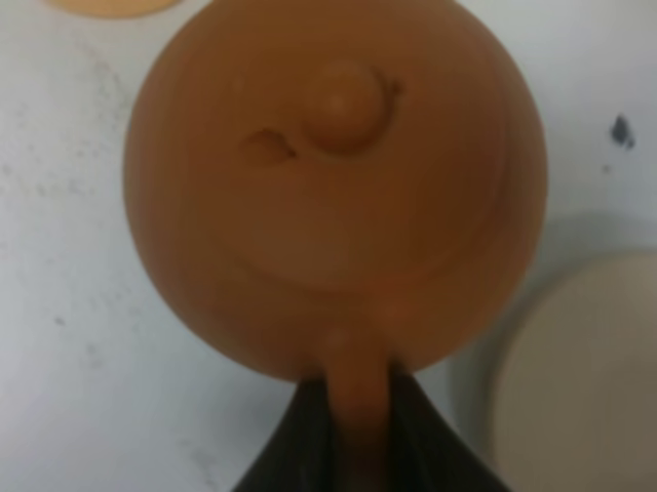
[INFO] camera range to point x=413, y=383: 111 mm
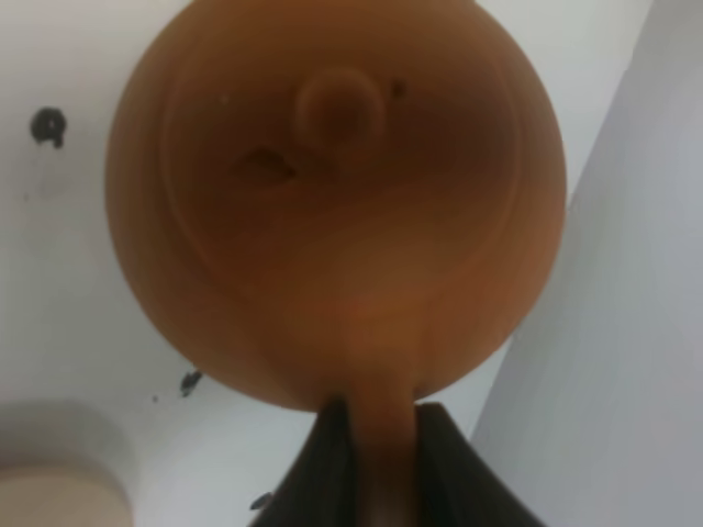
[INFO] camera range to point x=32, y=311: 187 mm
